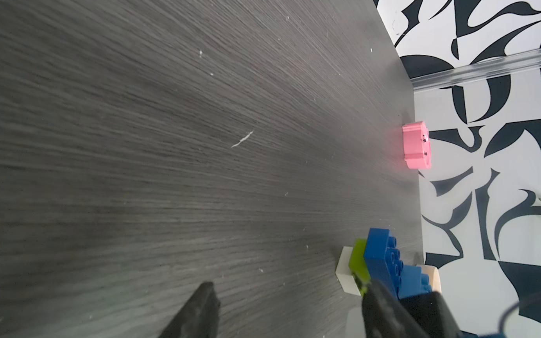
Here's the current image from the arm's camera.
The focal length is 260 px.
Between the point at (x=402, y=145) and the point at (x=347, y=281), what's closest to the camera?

point at (x=347, y=281)

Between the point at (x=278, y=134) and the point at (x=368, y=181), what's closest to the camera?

point at (x=278, y=134)

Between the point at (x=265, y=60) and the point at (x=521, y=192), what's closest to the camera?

point at (x=265, y=60)

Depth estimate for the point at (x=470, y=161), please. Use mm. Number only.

688

